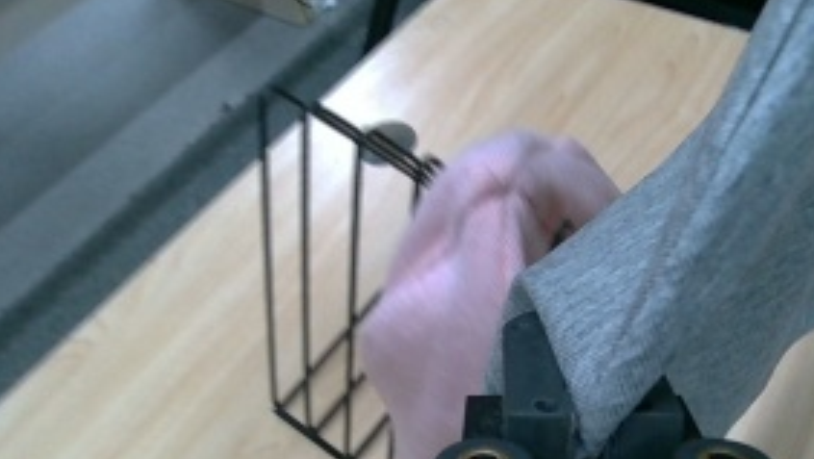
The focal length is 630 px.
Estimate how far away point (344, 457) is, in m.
0.370
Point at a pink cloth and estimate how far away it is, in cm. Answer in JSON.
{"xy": [526, 189], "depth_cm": 21.2}
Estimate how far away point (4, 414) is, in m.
0.412
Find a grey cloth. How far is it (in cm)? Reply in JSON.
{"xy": [688, 287], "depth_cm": 8.6}
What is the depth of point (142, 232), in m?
1.290
